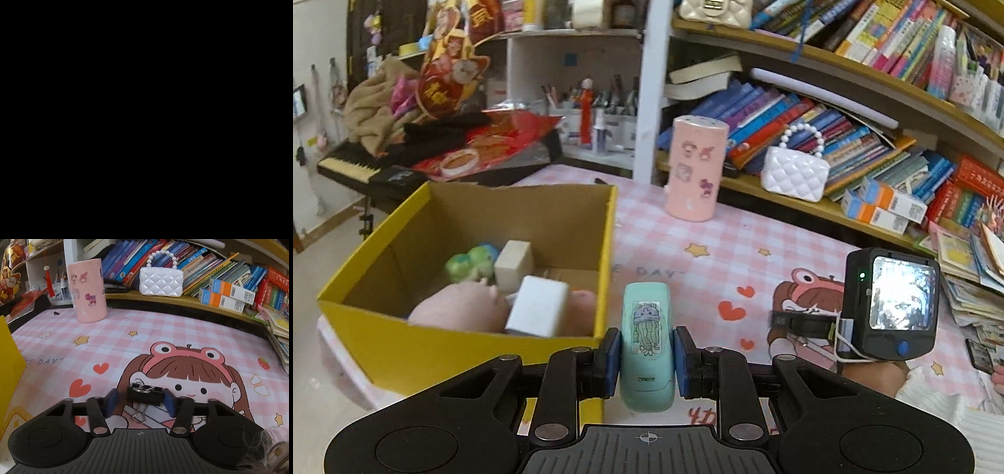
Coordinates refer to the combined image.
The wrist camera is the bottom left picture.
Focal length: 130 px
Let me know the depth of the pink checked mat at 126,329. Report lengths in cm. Approximately 28.7cm.
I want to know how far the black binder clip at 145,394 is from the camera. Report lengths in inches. Depth: 5.6in.
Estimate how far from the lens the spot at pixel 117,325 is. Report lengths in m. The camera is 0.302m from the spot at pixel 117,325.
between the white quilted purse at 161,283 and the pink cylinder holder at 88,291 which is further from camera The more distant is the white quilted purse.
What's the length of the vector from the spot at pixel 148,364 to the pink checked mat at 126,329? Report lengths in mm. My estimate is 116mm.
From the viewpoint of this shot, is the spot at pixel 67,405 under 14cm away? yes
